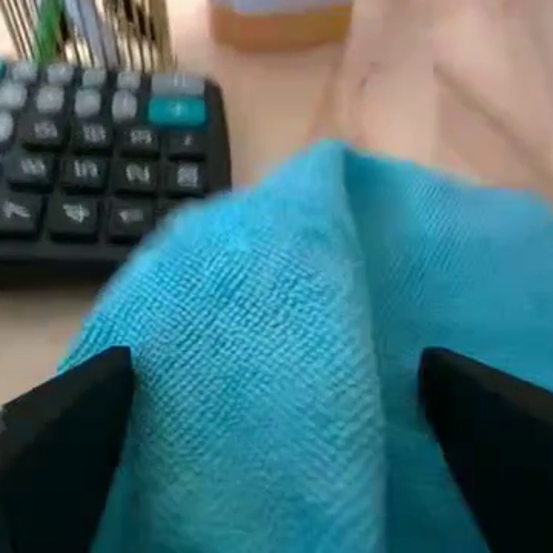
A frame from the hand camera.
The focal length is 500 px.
**How much should the end effector move right or left, up or down, and forward or back to get to the microfiber cloth near (278, 304) (cm)? Number only. Use signs: + is right and down and forward.**
-0.1, -1.5, -0.1

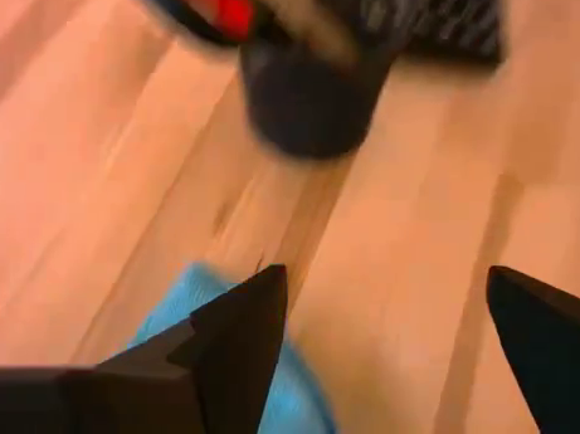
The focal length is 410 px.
**How much should the end effector move right or left, up or down, and forward or back to get to the microfiber cloth near (296, 414) (cm)? Number only. Positive means right and down and forward.**
-3.9, 11.5, 6.5

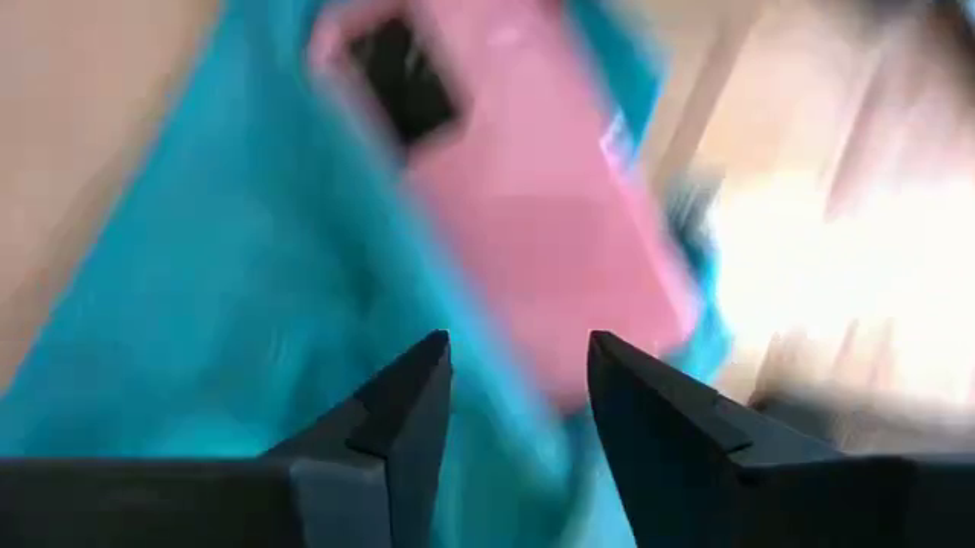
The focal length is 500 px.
**How much should the end effector move right or left, up or down, and forward or back to get to the pink phone near (462, 73) (cm)? Number only. Count right and down and forward as positive.**
-1.9, -6.1, 9.1

